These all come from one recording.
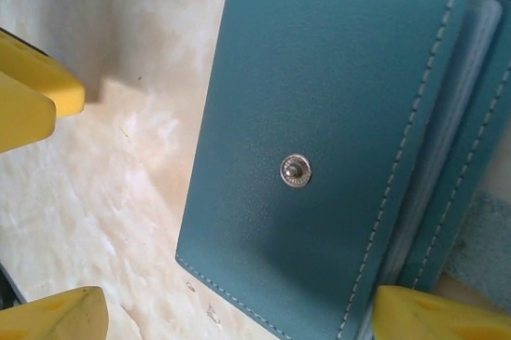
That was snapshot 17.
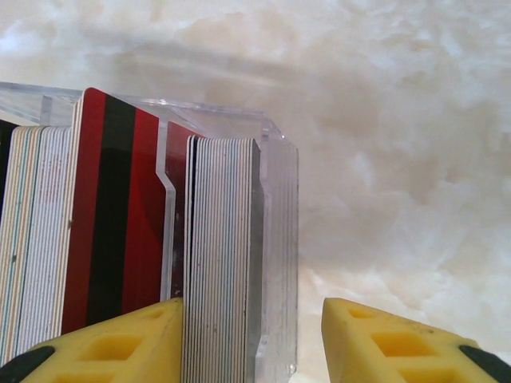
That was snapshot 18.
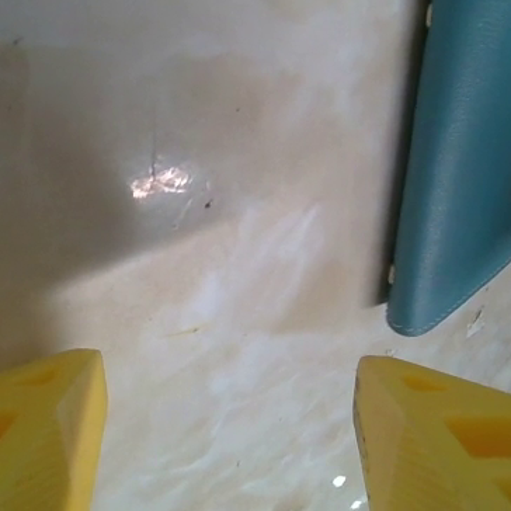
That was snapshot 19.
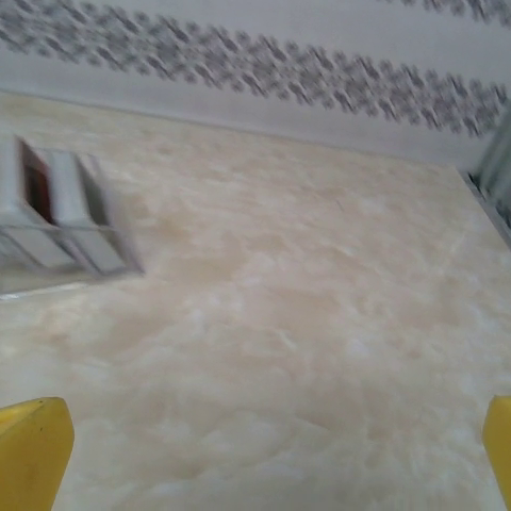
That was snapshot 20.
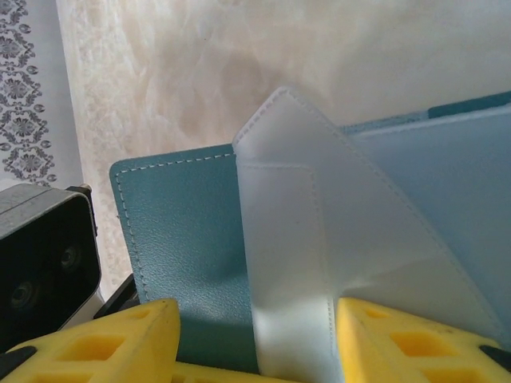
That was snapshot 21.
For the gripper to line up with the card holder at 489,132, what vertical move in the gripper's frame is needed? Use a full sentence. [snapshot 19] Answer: The vertical component of the card holder at 489,132's offset from the gripper axis, in the wrist image, is 0.021 m up.
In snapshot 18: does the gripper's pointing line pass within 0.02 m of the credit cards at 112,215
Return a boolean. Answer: False
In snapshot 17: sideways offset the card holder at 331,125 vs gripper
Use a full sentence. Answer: To be in line with the card holder at 331,125, the fingertips should slide 0.022 m to the right.
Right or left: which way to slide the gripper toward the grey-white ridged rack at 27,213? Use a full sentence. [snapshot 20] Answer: In the photo, the grey-white ridged rack at 27,213 is found to the left of the gripper.
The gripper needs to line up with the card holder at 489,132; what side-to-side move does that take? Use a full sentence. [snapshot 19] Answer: The lateral shift required before the jaws line up with the card holder at 489,132 is 0.066 m to the right.
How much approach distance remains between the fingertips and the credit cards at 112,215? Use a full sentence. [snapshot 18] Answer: The forward distance from the fingertips along the gripper's pointing direction to the credit cards at 112,215 is 0.007 m.
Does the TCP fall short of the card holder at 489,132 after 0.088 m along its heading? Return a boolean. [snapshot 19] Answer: False
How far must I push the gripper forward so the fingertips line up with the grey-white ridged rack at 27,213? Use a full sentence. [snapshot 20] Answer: Along the gripper's pointing direction, the grey-white ridged rack at 27,213 lies ahead of the fingertips by 0.166 m.
